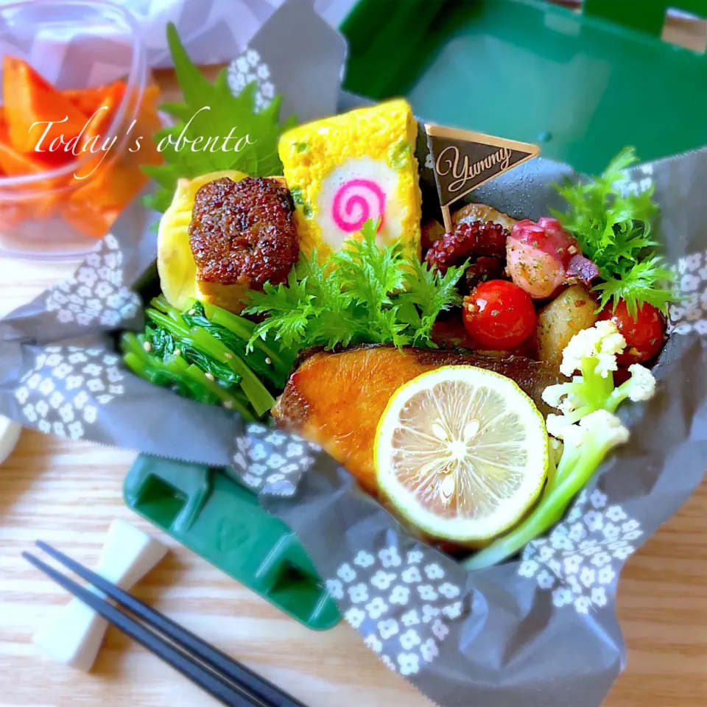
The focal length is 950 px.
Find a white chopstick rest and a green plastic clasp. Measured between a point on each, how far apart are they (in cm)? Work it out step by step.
White chopstick rest: pixel (85, 621), depth ≈ 28.4 cm
Green plastic clasp: pixel (230, 535), depth ≈ 28.1 cm
Offset in the image plane ≈ 5.1 cm
Depth offset = 28.4 − 28.1 = 0.3 cm
Total distance = √(offset in the image plane² + depth offset²) = √(5.1² + 0.3²) = 5.1 cm
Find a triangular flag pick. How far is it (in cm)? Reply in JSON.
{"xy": [470, 161], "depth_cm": 30.7}
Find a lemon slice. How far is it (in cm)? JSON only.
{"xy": [462, 453], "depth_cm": 27.1}
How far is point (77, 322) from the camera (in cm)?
31.6
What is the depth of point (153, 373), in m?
0.304
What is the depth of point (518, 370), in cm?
28.7
